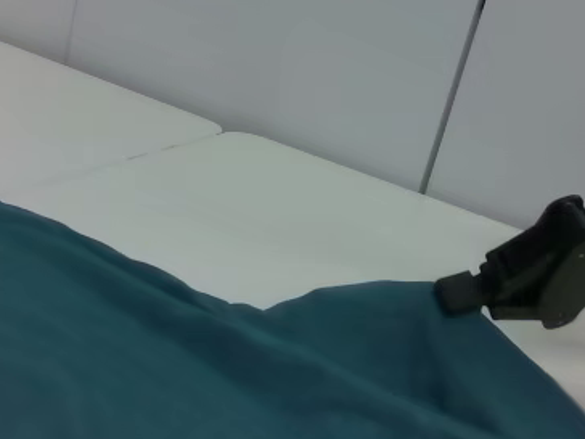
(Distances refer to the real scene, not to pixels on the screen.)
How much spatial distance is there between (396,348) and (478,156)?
35.3 centimetres

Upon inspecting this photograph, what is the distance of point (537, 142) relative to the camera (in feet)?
2.714

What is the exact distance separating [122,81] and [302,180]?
255 mm

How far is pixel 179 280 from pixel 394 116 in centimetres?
38.7

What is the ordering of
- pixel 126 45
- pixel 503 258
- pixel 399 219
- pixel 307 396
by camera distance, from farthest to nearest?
pixel 126 45 → pixel 399 219 → pixel 503 258 → pixel 307 396

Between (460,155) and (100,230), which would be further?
(460,155)

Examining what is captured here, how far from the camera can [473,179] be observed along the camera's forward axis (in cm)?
85.3

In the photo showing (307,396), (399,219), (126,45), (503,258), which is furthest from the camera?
(126,45)

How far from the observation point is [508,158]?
839mm

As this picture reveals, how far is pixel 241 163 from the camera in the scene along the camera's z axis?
81.1cm

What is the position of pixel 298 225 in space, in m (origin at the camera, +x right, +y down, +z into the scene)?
(0.004, 0.005, 0.704)

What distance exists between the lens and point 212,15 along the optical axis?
2.969 ft

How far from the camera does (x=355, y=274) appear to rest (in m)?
0.646

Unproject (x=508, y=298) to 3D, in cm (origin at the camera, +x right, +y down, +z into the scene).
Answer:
(11.5, 4.2, 53.9)

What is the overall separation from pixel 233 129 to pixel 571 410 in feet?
1.619

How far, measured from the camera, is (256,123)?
0.913 m

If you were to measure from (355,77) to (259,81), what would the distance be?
0.307 ft

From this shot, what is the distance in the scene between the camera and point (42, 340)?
0.451 m

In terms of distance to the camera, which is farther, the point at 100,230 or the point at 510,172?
the point at 510,172

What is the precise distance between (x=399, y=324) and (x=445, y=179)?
0.333m

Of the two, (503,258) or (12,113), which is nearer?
(503,258)

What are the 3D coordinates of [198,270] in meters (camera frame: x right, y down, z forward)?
(-0.056, 0.031, 0.581)

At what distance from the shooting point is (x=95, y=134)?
2.554ft
